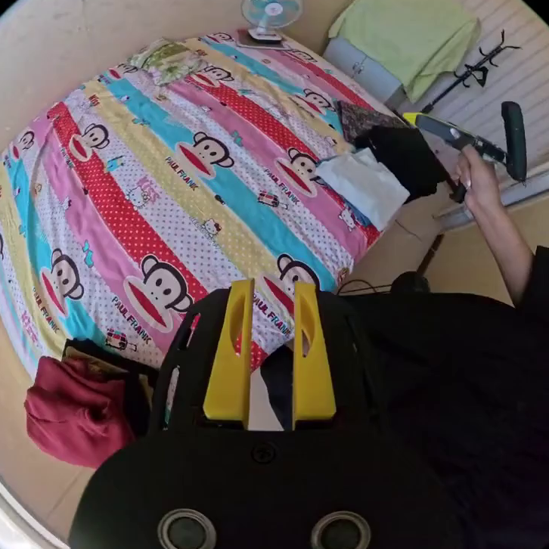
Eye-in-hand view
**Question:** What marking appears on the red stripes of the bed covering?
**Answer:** Small white dots

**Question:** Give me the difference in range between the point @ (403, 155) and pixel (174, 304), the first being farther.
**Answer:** about 19 cm

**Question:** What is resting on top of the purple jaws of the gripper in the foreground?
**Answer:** The jaws are yellow, and nothing rests on them.

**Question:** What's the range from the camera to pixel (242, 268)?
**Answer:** about 59 cm

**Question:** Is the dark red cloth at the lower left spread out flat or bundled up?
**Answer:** Bundled up

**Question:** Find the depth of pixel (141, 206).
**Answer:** about 55 cm

